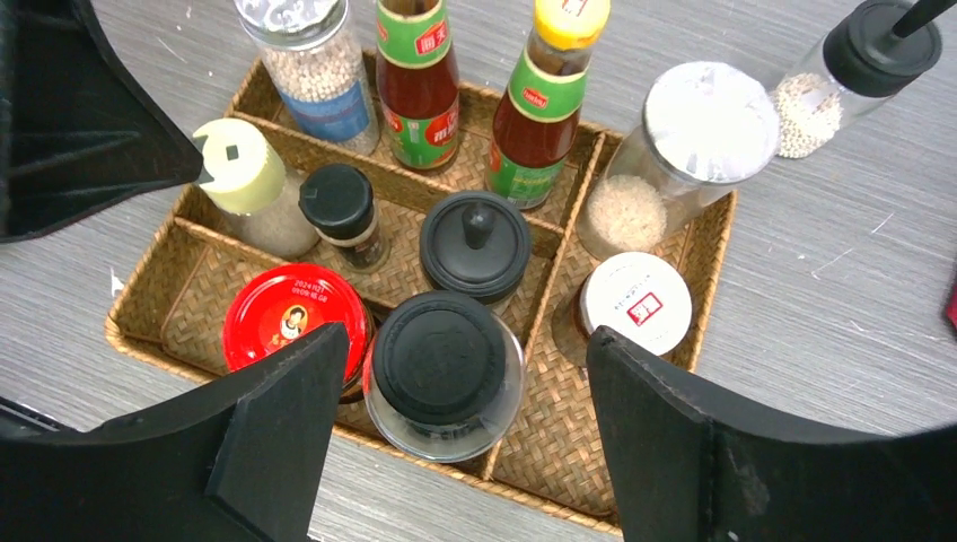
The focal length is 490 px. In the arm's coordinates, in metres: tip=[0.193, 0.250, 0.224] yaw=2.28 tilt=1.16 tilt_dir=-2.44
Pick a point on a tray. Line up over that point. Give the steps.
Tray: at (543, 469)
Spot straight below the gripper: (462, 343)
Error right in the image ≈ 0.058 m
Error up in the image ≈ -0.057 m
Image right, in the arm's axes = (cos(yaw), sin(yaw)) = (cos(2.28), sin(2.28)) = (-0.651, 0.759)
Image up, in the arm's axes = (-sin(yaw), cos(yaw)) = (-0.759, -0.651)
Move = error right · image right + error up · image up = 0.058 · (-0.651, 0.759) + (-0.057) · (-0.759, -0.651) = (0.006, 0.081) m
Target = tip + move = (0.193, 0.250) + (0.006, 0.081) = (0.199, 0.331) m
Distance to move = √(0.006² + 0.081²) = 0.081 m
Lined up to begin with (within 0.02 m)? 0.081 ≥ 0.02, so no
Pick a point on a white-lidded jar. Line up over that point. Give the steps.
White-lidded jar: at (244, 181)
Spot straight below the gripper: (462, 343)
Error right in the image ≈ -0.121 m
Error up in the image ≈ 0.103 m
Image right, in the arm's axes = (cos(yaw), sin(yaw)) = (cos(2.28), sin(2.28)) = (-0.651, 0.759)
Image up, in the arm's axes = (-sin(yaw), cos(yaw)) = (-0.759, -0.651)
Move = error right · image right + error up · image up = -0.121 · (-0.651, 0.759) + 0.103 · (-0.759, -0.651) = (0.001, -0.159) m
Target = tip + move = (0.193, 0.250) + (0.001, -0.159) = (0.194, 0.091) m
Distance to move = √(0.001² + (-0.159)²) = 0.159 m
Lined up to begin with (within 0.02 m)? 0.159 ≥ 0.02, so no
